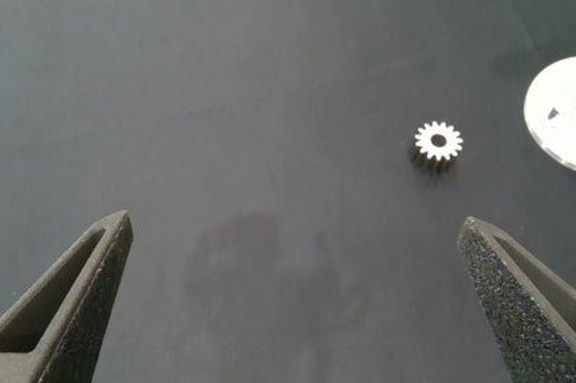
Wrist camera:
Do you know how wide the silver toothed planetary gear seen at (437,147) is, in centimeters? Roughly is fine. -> Around 4 cm, I'd say.
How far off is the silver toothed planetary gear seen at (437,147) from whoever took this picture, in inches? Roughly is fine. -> Approximately 16 in.
